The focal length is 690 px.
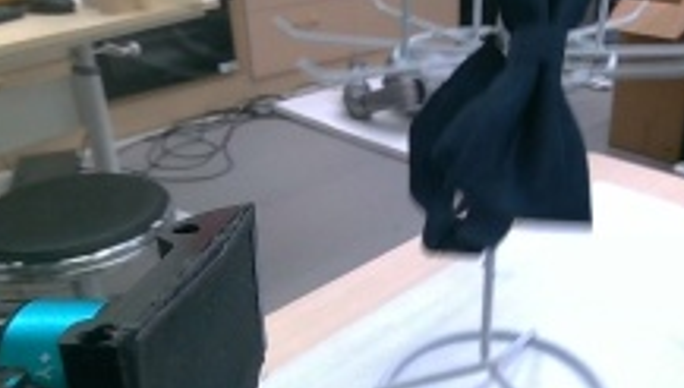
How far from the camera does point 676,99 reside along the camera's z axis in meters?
2.083

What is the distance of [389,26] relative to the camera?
3.395 meters

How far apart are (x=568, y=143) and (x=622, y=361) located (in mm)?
264

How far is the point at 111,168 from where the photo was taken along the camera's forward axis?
1980 millimetres

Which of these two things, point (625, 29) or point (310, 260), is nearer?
point (310, 260)

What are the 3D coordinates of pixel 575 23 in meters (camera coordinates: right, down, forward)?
(0.079, -0.058, 0.225)

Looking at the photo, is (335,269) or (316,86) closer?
(335,269)

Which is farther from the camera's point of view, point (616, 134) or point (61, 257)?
point (616, 134)

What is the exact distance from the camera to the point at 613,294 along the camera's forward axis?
0.477m

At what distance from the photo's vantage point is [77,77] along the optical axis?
1.889m

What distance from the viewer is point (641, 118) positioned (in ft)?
7.200

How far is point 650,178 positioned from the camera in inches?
26.97

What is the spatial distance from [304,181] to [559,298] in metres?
1.838

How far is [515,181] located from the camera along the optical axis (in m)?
0.202

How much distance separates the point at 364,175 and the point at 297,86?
0.953m

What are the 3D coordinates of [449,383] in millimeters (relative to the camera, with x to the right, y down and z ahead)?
(66, 115, 409)

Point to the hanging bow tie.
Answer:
[505,93]

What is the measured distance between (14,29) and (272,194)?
0.966 metres
